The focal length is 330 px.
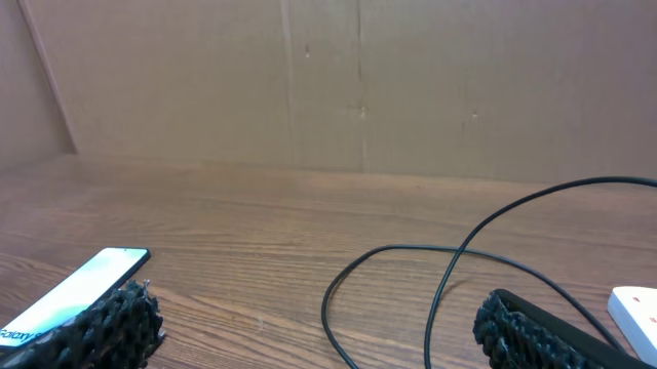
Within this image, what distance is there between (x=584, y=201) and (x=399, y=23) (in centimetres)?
38.9

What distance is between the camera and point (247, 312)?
34.5 cm

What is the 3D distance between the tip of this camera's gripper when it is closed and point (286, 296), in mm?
283

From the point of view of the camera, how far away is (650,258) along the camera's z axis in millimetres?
367

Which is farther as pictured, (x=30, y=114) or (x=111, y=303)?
(x=30, y=114)

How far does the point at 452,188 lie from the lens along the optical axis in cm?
55.7

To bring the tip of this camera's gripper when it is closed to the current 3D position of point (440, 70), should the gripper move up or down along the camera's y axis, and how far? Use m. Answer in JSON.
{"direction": "up", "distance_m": 0.217}

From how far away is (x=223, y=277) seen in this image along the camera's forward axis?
0.397 m

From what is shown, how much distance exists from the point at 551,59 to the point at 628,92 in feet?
0.367

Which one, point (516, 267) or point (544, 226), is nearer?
point (516, 267)

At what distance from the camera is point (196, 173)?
2.337 ft

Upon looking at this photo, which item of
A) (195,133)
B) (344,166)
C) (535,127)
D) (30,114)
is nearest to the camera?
(535,127)

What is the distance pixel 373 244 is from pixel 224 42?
489 mm

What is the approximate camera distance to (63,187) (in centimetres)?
70.8

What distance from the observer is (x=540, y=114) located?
0.512 m

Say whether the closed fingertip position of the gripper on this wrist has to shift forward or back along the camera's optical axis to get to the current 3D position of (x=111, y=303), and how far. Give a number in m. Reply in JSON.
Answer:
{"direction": "back", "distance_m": 0.017}

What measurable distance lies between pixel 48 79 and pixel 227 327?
0.901 meters

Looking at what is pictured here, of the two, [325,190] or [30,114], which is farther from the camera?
[30,114]

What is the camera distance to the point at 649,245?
1.272 ft

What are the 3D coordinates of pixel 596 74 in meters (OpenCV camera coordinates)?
(0.386, -0.155, 0.469)

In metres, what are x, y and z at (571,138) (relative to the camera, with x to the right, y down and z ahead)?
(0.380, -0.068, 0.511)

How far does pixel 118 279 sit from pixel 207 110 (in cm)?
42.4

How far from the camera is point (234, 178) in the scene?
0.671m

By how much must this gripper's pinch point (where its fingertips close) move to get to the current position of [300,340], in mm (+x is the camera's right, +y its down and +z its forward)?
(-23, 111, 212)

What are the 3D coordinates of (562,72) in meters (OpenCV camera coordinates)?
(0.346, -0.162, 0.482)

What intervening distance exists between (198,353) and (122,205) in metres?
0.405

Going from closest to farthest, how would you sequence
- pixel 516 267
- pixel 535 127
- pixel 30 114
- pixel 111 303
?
pixel 111 303
pixel 516 267
pixel 535 127
pixel 30 114
